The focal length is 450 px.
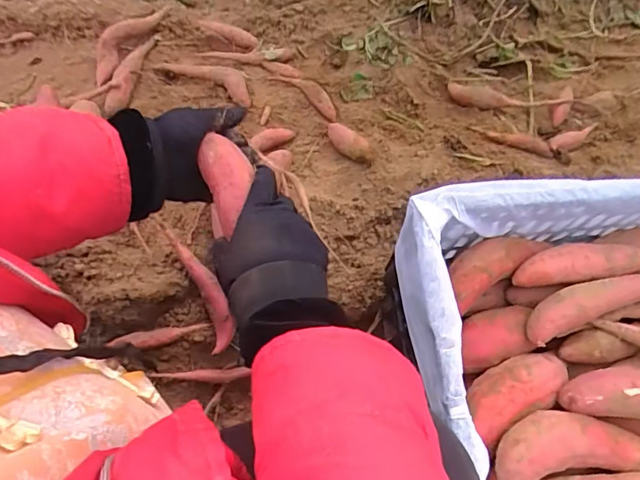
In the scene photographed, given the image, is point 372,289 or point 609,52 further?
point 609,52

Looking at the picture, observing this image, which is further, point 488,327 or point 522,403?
point 488,327

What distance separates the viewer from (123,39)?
0.832 m

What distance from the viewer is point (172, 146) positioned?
40.1 cm

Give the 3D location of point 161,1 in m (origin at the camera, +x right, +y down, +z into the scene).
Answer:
(-0.310, -0.465, 0.908)

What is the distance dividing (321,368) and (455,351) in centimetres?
20.2

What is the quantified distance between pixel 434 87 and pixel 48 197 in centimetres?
68.0

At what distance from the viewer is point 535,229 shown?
54.4 centimetres

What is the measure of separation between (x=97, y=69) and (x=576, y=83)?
0.852 metres

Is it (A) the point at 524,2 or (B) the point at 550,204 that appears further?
(A) the point at 524,2

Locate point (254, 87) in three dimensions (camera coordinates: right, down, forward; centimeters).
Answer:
(-12.1, -28.3, 85.7)

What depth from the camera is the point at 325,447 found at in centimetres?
23.7

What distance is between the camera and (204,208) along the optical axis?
0.678 metres

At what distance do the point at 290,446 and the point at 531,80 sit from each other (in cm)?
81.2

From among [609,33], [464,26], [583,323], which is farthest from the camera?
[609,33]

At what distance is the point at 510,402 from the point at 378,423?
0.896ft

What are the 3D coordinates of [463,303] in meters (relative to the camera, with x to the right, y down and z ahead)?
(0.162, 0.072, 0.509)

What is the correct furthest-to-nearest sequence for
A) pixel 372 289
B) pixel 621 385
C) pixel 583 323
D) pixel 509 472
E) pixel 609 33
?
pixel 609 33 > pixel 372 289 > pixel 583 323 > pixel 621 385 > pixel 509 472

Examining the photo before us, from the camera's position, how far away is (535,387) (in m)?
0.472

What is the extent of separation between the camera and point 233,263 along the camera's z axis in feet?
1.194

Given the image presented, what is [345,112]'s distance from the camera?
0.808 metres

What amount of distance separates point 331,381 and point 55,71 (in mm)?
824

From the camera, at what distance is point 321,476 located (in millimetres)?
228
